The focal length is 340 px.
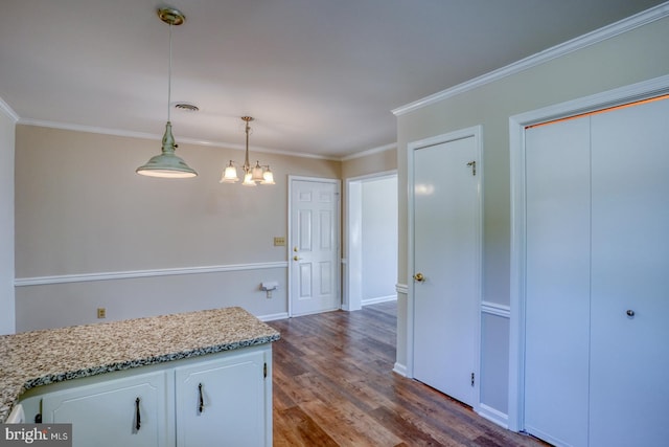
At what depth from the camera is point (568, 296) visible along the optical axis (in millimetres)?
2168

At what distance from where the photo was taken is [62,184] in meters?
3.72

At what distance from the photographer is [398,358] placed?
3316mm

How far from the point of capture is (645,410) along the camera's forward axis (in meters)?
1.86

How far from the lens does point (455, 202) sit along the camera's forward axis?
280 centimetres

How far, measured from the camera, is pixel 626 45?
1895 millimetres

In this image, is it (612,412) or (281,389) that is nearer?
(612,412)

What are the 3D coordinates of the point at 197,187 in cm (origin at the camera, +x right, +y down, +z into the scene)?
(-181, -47, 447)

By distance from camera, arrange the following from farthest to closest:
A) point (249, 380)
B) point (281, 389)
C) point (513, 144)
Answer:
point (281, 389) > point (513, 144) > point (249, 380)

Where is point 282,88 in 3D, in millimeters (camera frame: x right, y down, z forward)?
(-420, -1096, 2758)

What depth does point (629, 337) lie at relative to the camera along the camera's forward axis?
1.91m

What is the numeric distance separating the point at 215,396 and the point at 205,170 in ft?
11.5

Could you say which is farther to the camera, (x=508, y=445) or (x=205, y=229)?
(x=205, y=229)

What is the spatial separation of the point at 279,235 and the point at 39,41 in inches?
137

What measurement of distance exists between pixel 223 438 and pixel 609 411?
7.14 feet

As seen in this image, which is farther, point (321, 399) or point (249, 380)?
point (321, 399)

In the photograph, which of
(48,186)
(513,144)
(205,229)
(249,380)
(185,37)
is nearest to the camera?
(249,380)

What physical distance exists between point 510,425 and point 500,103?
7.55 ft

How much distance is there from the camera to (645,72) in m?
1.83

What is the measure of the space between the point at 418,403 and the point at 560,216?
5.85 feet

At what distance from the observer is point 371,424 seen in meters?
2.47

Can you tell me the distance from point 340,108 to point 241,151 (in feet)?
6.92

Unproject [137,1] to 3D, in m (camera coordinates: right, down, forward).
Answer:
(-0.98, -1.10, 1.68)
